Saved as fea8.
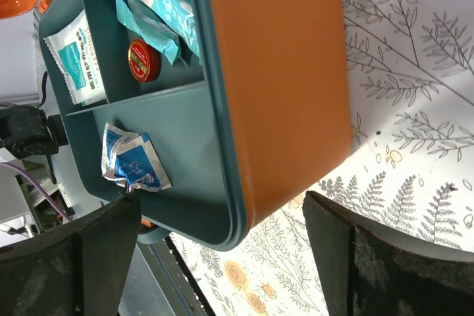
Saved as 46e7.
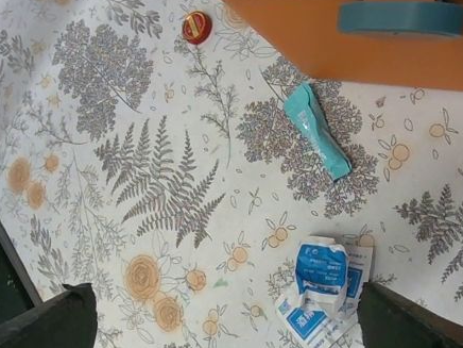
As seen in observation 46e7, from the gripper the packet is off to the right.
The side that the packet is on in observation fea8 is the left.
